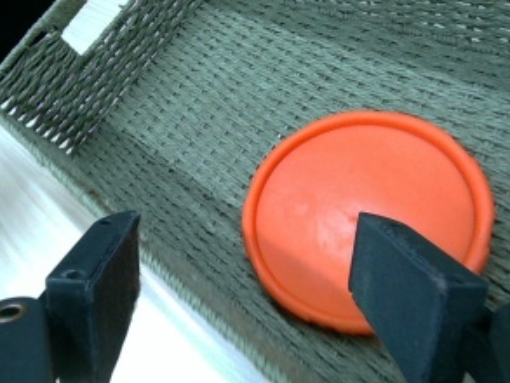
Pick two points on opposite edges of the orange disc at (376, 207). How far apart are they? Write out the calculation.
True size ≈ 15.1 cm
Edge pixels: (257, 275), (468, 156)
Apparent size = √((468 − 257)² + (275 − 156)²) = 242 px
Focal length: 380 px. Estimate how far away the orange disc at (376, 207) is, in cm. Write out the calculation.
Depth = focal length × true size ÷ apparent size = 380 × 15.1 ÷ 242 = 23.7 cm
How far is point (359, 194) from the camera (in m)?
0.26
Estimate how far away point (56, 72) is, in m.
0.34
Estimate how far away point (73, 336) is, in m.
0.07
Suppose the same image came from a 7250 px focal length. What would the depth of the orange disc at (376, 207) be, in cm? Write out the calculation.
Depth = focal length × true size ÷ apparent size = 7250 × 15.1 ÷ 242 = 452.4 cm
